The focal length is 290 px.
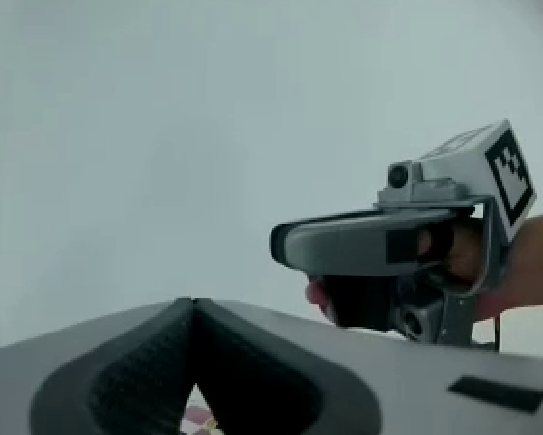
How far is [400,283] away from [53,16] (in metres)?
1.167

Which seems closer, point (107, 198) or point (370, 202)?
point (107, 198)

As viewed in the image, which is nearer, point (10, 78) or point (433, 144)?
point (10, 78)

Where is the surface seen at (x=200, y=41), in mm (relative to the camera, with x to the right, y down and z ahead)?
(-199, -540, 771)

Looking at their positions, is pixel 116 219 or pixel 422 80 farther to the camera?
pixel 422 80

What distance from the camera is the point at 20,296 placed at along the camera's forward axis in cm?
60.5

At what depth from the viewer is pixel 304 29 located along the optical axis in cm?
86.1

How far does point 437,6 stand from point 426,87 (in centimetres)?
48.0

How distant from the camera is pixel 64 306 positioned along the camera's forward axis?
2.096ft

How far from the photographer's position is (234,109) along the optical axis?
0.783 metres

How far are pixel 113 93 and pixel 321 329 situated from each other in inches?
33.49

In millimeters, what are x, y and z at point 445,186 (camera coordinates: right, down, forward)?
(114, -16, 188)

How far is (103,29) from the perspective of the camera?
0.694m

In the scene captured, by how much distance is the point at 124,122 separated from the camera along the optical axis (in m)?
0.702

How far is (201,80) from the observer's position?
0.764 m

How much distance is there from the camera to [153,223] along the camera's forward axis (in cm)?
71.0

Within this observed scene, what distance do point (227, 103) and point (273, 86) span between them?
0.505ft

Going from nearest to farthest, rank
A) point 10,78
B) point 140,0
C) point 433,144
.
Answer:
point 10,78 < point 140,0 < point 433,144

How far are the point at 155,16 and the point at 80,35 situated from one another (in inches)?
10.35

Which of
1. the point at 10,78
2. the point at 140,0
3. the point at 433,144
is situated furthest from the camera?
the point at 433,144

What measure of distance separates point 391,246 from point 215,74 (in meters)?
0.792

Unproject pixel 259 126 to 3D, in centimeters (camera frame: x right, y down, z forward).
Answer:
(-2.6, -25.3, 79.7)

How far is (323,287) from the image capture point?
23.3 cm
